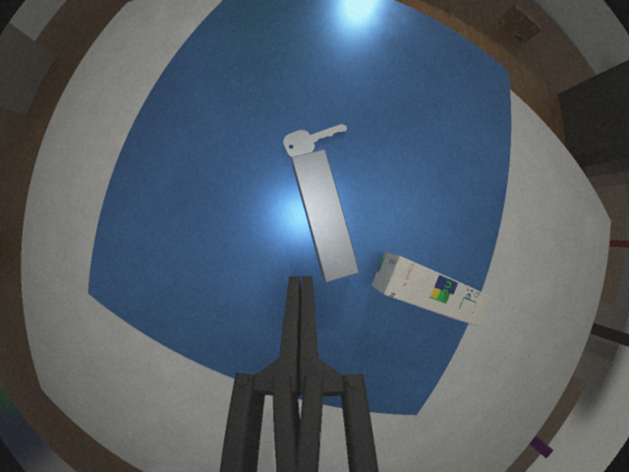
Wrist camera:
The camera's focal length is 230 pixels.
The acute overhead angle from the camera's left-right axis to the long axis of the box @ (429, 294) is 22°.
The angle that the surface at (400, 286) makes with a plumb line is 90°.
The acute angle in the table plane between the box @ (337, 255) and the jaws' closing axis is 77°.
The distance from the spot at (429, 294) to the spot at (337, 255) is 3.2 inches.
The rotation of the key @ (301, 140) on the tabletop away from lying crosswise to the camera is 24°.
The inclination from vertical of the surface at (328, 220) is 90°.
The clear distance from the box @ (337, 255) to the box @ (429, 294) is 0.8 inches.
